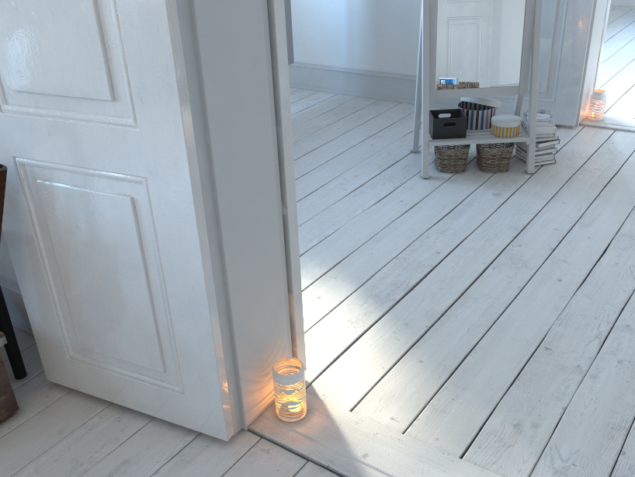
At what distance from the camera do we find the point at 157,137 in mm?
1478

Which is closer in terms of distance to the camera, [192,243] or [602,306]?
[192,243]

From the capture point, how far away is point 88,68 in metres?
1.48

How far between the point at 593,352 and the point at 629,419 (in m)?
0.31

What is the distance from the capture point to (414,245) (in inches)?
112

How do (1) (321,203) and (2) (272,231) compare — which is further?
(1) (321,203)

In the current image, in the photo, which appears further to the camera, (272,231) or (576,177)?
(576,177)

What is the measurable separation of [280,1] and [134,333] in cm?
91

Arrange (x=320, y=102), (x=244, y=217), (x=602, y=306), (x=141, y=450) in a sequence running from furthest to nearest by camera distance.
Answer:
(x=320, y=102) → (x=602, y=306) → (x=141, y=450) → (x=244, y=217)

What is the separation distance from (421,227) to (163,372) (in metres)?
1.51

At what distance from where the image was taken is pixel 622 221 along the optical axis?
296 cm

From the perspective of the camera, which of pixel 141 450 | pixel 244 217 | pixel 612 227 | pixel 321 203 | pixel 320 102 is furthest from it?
pixel 320 102

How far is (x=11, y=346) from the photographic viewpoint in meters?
2.09

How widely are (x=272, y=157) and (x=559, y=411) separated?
42.1 inches

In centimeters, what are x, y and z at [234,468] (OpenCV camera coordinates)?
(-22, 60, 178)

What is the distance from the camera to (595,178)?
133 inches

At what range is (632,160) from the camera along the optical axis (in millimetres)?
3567

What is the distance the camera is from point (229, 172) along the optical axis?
1.59 m

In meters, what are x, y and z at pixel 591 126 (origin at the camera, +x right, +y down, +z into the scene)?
(1.58, -0.65, 4.06)

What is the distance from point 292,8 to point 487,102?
6.45 ft

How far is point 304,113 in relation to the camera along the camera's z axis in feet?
14.9

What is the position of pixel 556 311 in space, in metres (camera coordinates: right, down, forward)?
(0.82, 0.25, 2.37)

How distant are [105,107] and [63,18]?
0.20m
